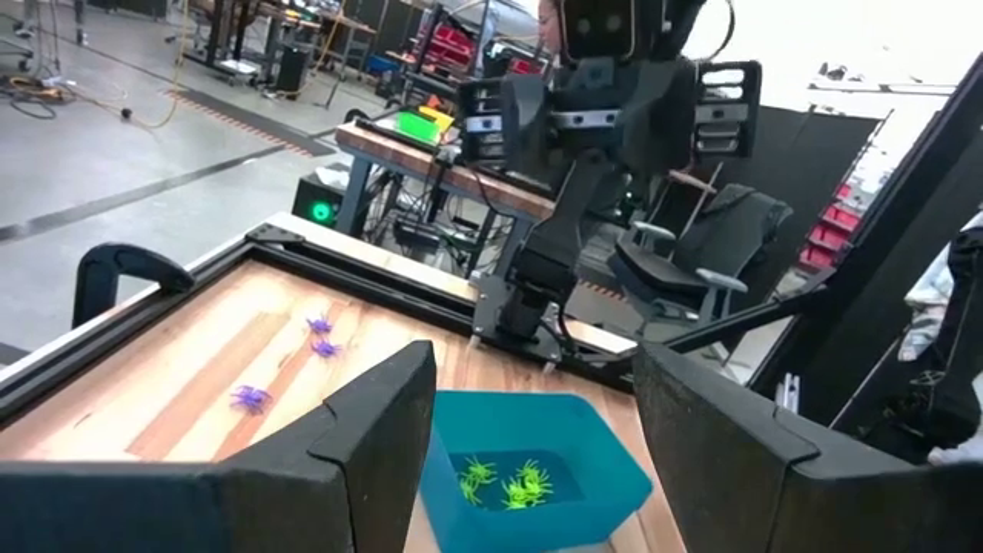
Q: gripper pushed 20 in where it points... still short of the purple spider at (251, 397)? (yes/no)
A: No.
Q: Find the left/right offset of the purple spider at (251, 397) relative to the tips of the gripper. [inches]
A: Left: 8.9 in.
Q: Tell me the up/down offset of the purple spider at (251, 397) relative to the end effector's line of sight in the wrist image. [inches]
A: Down: 7.5 in.
